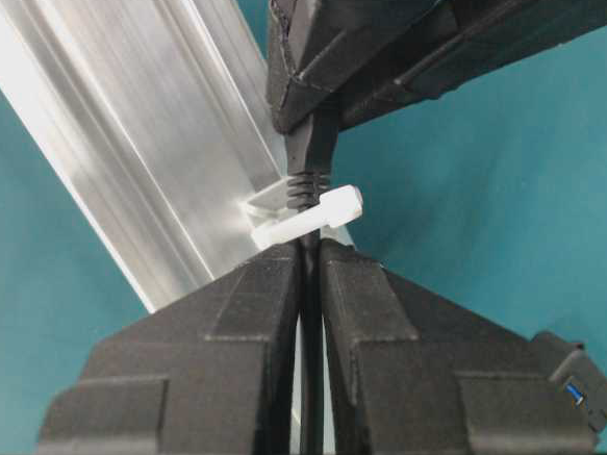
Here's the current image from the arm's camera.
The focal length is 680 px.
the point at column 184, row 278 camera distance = 5 inches
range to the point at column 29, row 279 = 8 inches
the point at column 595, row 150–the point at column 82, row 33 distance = 8 inches
